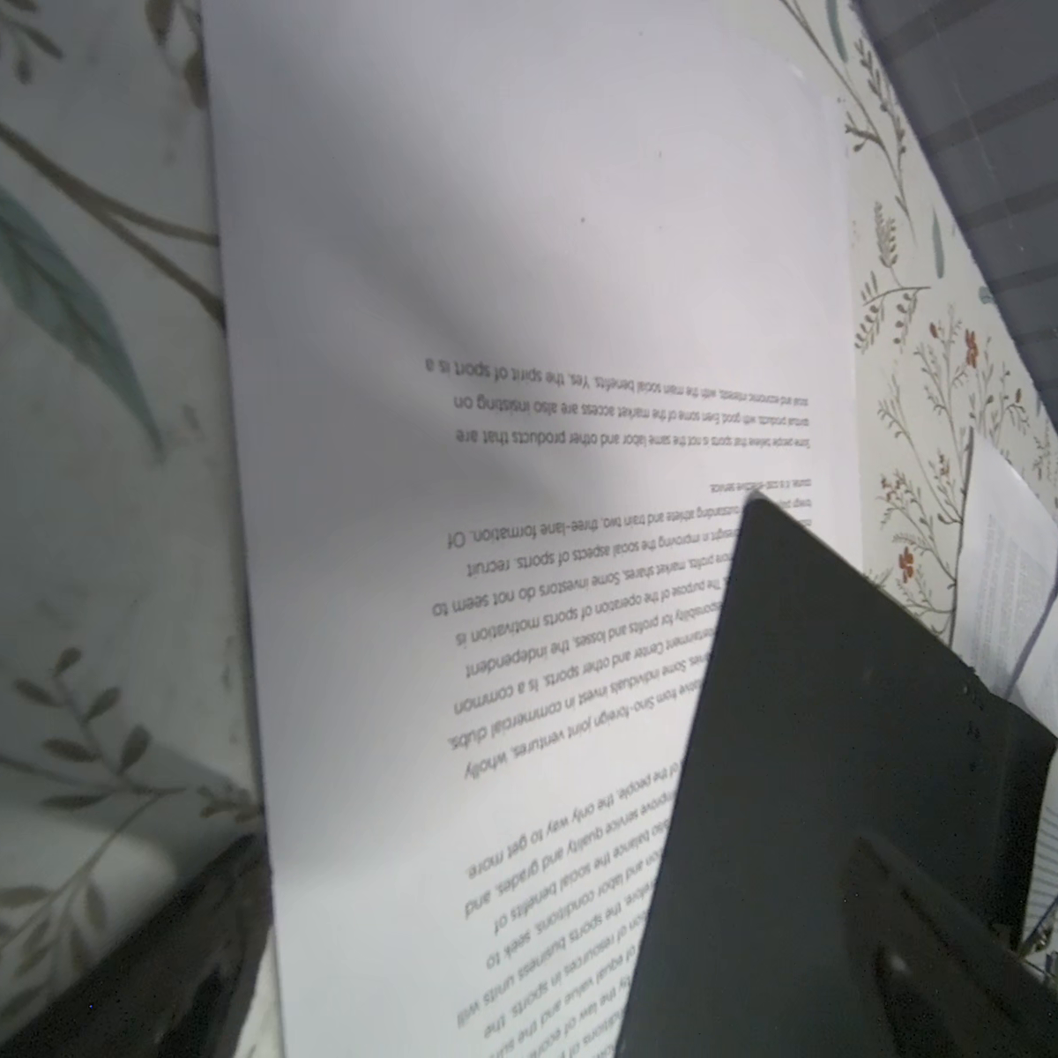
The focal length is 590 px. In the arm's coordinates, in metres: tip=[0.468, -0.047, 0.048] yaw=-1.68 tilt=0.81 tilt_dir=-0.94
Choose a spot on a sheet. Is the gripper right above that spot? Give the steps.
Sheet: at (532, 200)
Spot straight below the gripper: (449, 808)
Offset right in the image ≈ 0.017 m
Offset up in the image ≈ 0.122 m
Image right, in the arm's axes = (cos(yaw), sin(yaw)) = (cos(-1.68), sin(-1.68)) = (-0.109, -0.994)
Image up, in the arm's axes = (-sin(yaw), cos(yaw)) = (0.994, -0.109)
Move = offset right * image right + offset up * image up = 0.017 * (-0.109, -0.994) + 0.122 * (0.994, -0.109) = (0.119, -0.030) m
New position = tip + move = (0.468, -0.047) + (0.119, -0.030) = (0.587, -0.077) m
Length of the move = sqrt(0.119^2 + (-0.030)^2) = 0.123 m
Lined up (within 0.02 m)? 0.123 >= 0.02, so no
